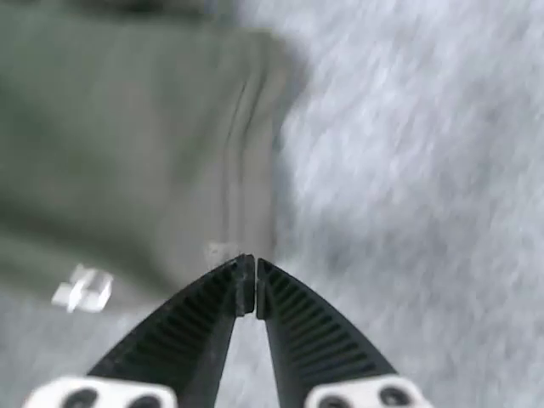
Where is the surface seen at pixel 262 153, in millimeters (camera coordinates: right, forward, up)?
(-8, 159, 21)

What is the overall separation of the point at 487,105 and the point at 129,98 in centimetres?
14.5

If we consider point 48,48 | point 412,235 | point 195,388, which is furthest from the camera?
point 412,235

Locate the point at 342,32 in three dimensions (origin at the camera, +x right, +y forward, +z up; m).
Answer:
(0.025, 0.151, 0.067)

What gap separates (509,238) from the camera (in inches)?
7.11

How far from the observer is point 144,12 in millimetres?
143

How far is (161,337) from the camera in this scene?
0.091 m

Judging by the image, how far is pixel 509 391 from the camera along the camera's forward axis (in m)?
0.204

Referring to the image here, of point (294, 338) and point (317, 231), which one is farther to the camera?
point (317, 231)

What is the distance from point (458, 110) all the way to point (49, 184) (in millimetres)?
168

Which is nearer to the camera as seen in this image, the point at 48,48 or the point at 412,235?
the point at 48,48

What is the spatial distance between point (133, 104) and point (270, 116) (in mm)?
52

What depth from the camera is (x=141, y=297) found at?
6.47 inches

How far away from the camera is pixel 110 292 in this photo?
0.167 metres

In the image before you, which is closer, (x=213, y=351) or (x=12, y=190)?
(x=213, y=351)

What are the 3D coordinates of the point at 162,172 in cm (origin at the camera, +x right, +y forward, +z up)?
(-4.6, 15.1, 1.2)

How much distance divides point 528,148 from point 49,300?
22.2 cm

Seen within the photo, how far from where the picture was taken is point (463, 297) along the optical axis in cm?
18.7

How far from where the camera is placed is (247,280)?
0.123m

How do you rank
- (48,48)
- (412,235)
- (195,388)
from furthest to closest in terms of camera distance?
(412,235) > (48,48) > (195,388)

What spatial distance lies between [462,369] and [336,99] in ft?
0.498

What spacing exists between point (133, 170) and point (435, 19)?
0.133 m

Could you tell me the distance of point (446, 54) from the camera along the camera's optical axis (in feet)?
0.513
